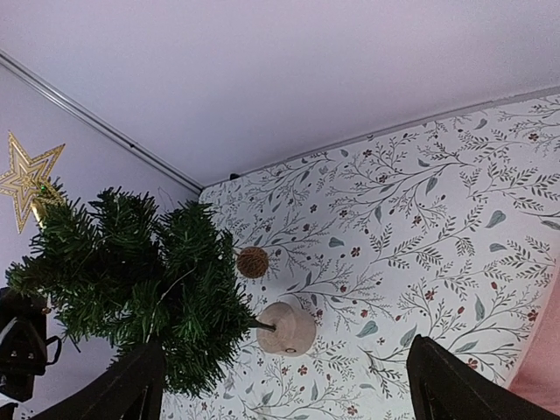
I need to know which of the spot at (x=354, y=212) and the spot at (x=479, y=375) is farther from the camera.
the spot at (x=354, y=212)
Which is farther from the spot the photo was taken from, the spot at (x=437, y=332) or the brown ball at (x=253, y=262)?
the brown ball at (x=253, y=262)
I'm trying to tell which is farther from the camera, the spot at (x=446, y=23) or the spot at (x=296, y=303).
the spot at (x=296, y=303)
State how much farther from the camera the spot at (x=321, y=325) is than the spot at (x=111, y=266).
~188 millimetres
